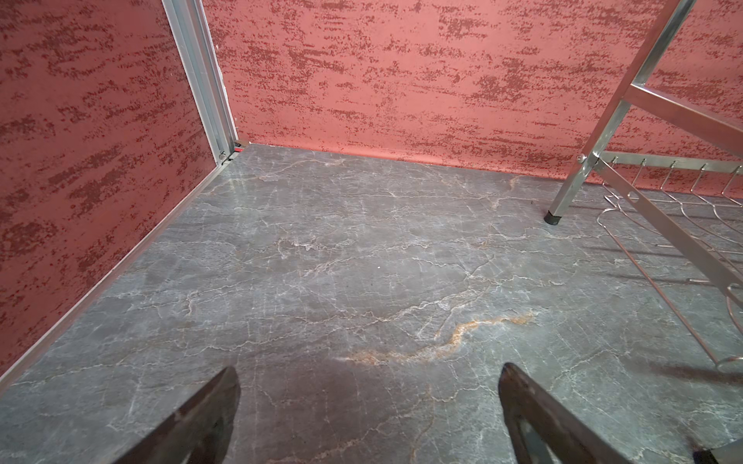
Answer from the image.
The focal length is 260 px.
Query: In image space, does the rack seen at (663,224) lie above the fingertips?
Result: yes
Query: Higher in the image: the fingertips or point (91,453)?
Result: the fingertips
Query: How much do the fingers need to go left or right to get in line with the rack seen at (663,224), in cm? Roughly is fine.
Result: right: 24
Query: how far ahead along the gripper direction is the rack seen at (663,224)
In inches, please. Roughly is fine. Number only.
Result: 5
